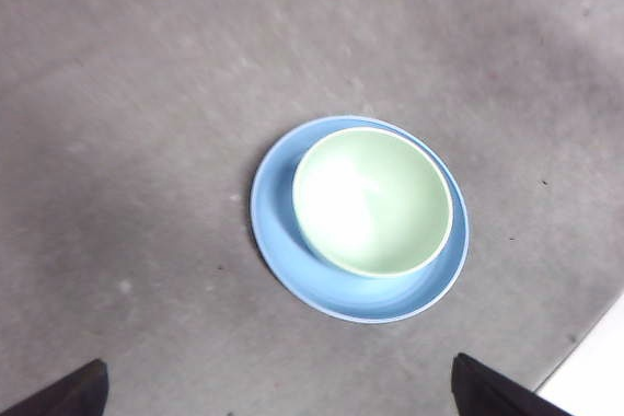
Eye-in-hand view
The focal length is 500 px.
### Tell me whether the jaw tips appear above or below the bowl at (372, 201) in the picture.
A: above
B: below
B

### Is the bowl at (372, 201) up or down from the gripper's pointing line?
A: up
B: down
B

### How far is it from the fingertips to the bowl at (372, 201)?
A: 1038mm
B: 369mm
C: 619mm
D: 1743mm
B

